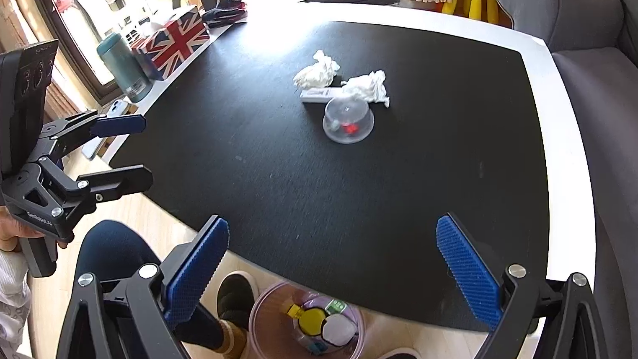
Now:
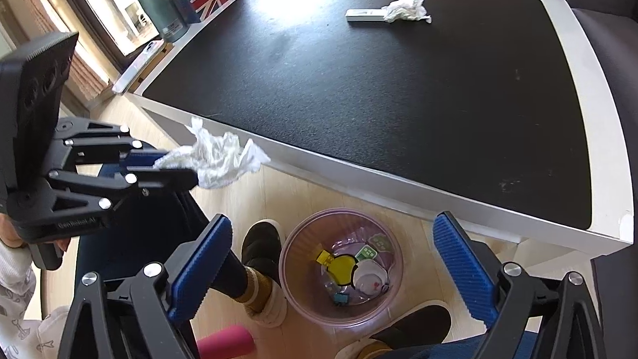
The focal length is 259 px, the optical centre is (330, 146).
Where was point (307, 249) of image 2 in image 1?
[276, 307]
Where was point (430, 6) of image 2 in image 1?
[393, 77]
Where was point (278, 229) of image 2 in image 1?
[250, 282]
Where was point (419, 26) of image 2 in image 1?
[377, 108]
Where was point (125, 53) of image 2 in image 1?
[102, 82]
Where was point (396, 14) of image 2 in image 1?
[351, 94]
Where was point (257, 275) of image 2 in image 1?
[232, 328]
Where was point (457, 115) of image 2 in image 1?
[404, 232]
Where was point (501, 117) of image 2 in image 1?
hidden
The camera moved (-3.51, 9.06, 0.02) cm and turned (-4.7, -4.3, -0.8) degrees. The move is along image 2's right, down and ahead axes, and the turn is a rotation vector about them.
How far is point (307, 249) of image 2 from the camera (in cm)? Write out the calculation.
Match in image 1: (276, 307)
Lens distortion: too large to triangulate
Estimated depth ≈ 50.4 cm
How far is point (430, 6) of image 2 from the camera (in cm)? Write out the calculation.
Match in image 1: (393, 77)
Lens distortion: too large to triangulate
Estimated depth ≈ 33.1 cm
